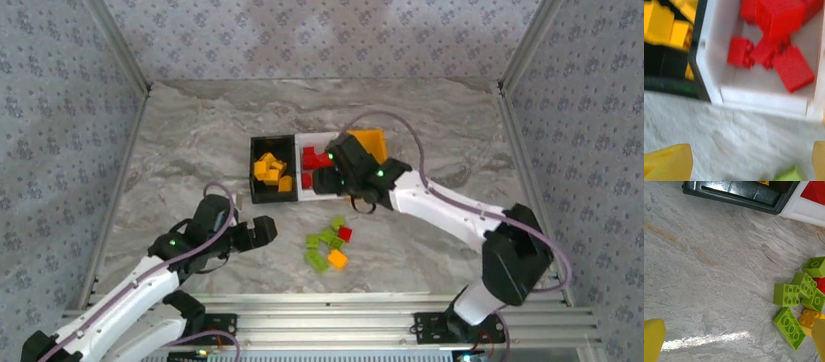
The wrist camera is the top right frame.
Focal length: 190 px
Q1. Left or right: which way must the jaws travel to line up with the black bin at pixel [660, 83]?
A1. Left.

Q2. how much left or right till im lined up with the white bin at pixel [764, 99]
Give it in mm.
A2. Right by 14 millimetres.

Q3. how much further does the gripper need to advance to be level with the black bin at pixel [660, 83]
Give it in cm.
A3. About 14.3 centimetres.

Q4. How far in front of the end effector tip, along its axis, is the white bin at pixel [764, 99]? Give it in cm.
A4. About 9.8 centimetres.

